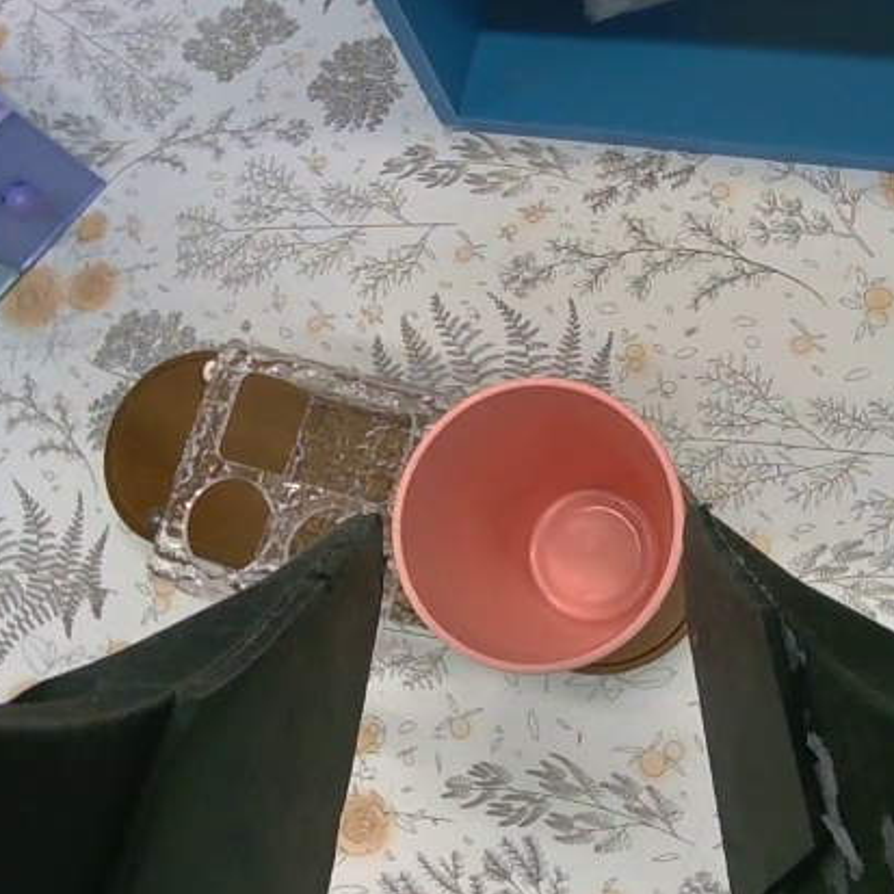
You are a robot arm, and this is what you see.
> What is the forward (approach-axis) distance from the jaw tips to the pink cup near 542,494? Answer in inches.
5.1 in or so.
